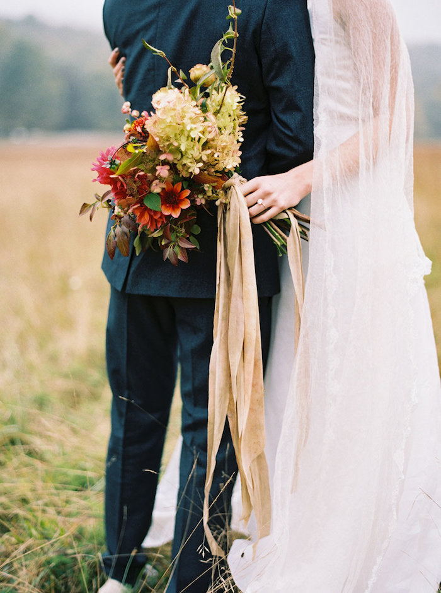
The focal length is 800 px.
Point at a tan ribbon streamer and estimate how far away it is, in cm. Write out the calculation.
Location: (241, 359)
Opposite edges: (222, 555), (244, 180)
Apparent size = sqrt((244 - 222)**2 + (555 - 180)**2) = 376 px
True size ~ 94.8 cm
Depth = focal length * true size / apparent size = 800 * 94.8 / 376 = 201.7 cm
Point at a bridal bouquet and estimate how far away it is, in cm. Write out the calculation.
Location: (177, 160)
Opposite edges: (136, 253), (238, 11)
Apparent size = sqrt((238 - 136)**2 + (253 - 11)**2) = 263 px
True size ~ 62.1 cm
Depth = focal length * true size / apparent size = 800 * 62.1 / 263 = 188.9 cm
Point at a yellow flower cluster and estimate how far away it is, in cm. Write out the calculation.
Location: (198, 130)
Opposite edges: (154, 112), (239, 146)
Apparent size = sqrt((239 - 154)**2 + (146 - 112)**2) = 92 px
True size ~ 21.2 cm
Depth = focal length * true size / apparent size = 800 * 21.2 / 92 = 184.3 cm
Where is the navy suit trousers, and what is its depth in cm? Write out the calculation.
Location: (146, 426)
Opposite edges: (164, 298), (169, 590)
Apparent size = sqrt((169 - 164)**2 + (590 - 298)**2) = 292 px
True size ~ 84.7 cm
Depth = focal length * true size / apparent size = 800 * 84.7 / 292 = 232.1 cm
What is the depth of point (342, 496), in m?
2.083
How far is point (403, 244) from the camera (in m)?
2.050
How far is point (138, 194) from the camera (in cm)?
191.3
